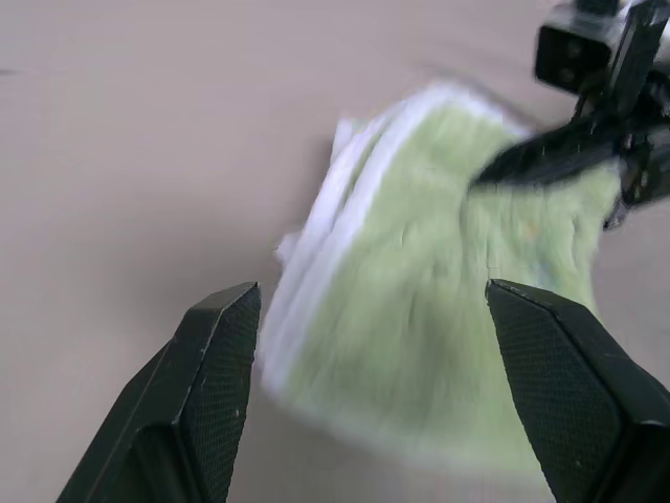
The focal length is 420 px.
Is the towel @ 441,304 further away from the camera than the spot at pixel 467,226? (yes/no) no
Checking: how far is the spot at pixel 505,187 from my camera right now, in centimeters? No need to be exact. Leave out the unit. 18
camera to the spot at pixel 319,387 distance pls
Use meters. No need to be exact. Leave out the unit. 0.12
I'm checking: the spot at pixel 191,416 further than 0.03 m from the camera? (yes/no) yes
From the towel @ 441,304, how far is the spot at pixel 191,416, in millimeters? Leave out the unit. 95
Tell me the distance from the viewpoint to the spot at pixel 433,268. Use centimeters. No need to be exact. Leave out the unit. 15
